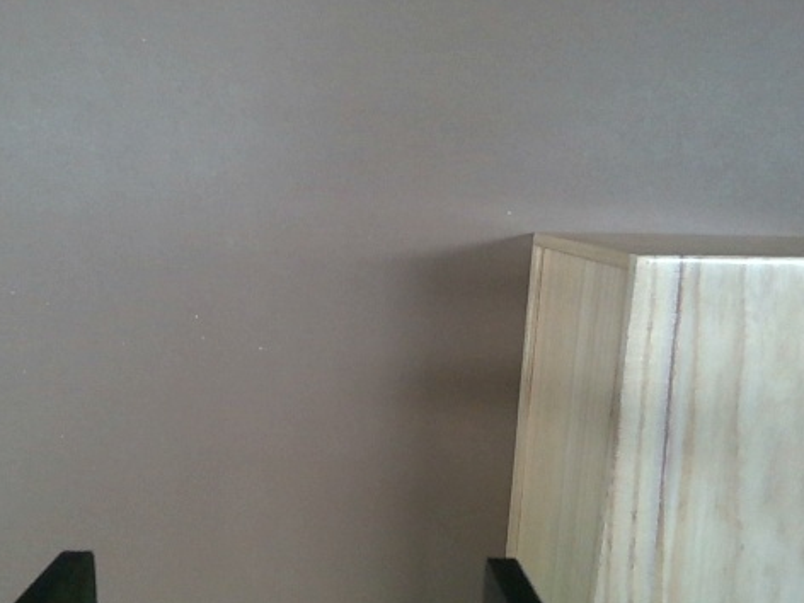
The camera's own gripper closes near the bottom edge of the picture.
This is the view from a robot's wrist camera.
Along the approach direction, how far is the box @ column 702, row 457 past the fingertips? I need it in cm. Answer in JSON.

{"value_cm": 25.8}

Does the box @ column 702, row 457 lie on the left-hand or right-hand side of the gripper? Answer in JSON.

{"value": "right"}

